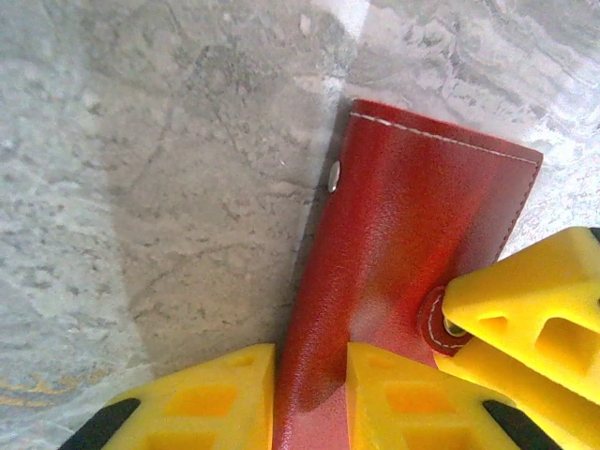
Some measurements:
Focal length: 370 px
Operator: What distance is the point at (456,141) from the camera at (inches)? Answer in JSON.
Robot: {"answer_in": 3.2}
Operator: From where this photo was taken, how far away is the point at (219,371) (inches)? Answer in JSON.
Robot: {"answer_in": 2.9}
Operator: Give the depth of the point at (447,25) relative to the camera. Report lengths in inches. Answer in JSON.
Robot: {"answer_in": 3.4}
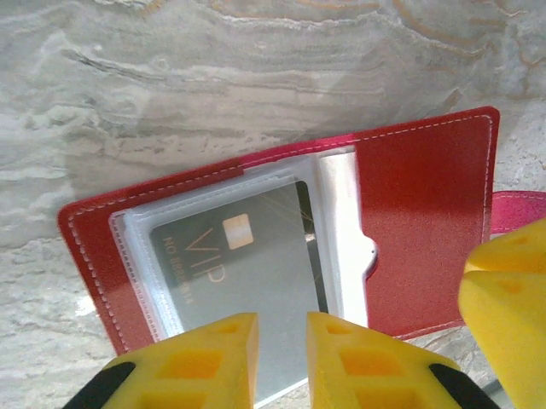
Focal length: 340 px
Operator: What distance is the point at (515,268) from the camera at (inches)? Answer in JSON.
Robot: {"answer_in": 3.9}
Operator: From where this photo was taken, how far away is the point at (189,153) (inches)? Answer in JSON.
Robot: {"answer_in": 4.3}
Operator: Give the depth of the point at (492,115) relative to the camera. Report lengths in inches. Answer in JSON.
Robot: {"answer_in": 5.6}
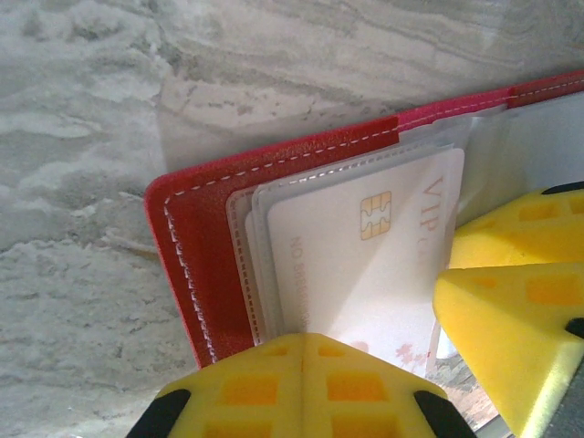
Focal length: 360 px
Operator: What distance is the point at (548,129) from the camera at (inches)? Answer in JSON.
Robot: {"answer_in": 4.5}
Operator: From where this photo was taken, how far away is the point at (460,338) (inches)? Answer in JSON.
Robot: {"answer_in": 3.8}
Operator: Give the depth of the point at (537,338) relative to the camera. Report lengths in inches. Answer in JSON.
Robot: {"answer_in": 2.8}
